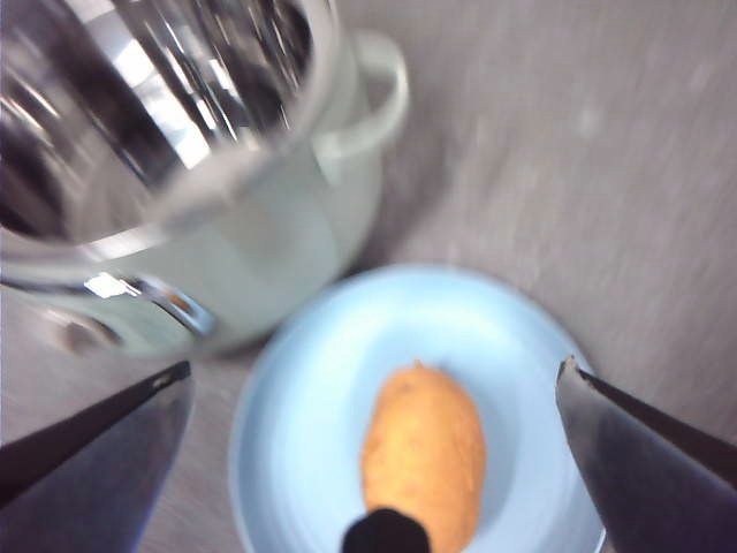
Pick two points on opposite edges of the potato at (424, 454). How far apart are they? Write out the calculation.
Actual span ≈ 7.0 cm
Endpoints: (416, 518), (435, 370)
Span in pixels = √((435 − 416)² + (518 − 370)²) = 149 px
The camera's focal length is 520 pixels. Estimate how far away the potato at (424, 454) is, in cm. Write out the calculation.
Depth = focal length × actual span / span in pixels = 520 × 7.0 / 149 = 24.4 cm
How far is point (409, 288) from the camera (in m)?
0.326
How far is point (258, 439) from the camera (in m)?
0.299
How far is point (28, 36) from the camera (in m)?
0.325
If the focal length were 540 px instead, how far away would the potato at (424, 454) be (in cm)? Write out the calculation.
Depth = focal length × actual span / span in pixels = 540 × 7.0 / 149 = 25.4 cm
